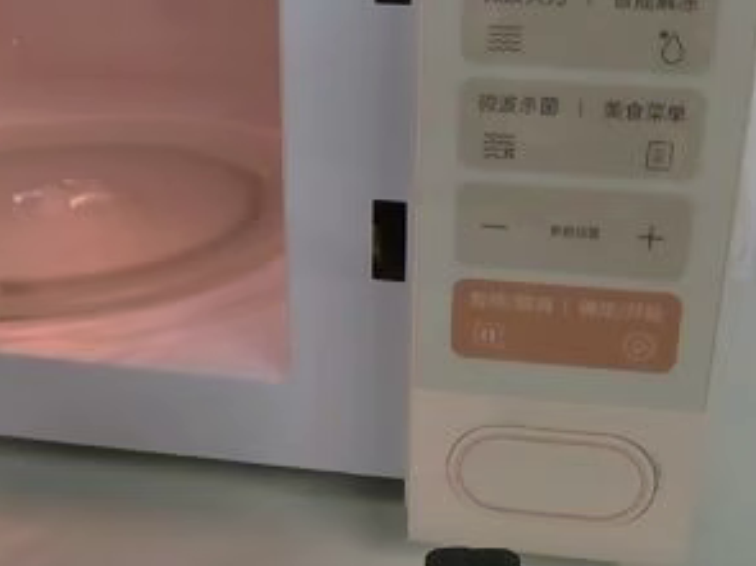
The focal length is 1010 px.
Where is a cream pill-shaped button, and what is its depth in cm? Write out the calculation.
Location: (557, 469)
Opposite edges: (446, 464), (653, 483)
Span in pixels = sqrt((653 - 446)^2 + (483 - 464)^2) = 208 px
Real span ≈ 5.8 cm
Distance = focal length * real span / span in pixels = 1010 * 5.8 / 208 = 28.2 cm
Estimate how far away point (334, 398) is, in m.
0.30
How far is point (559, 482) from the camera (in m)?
0.28
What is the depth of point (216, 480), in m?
0.34
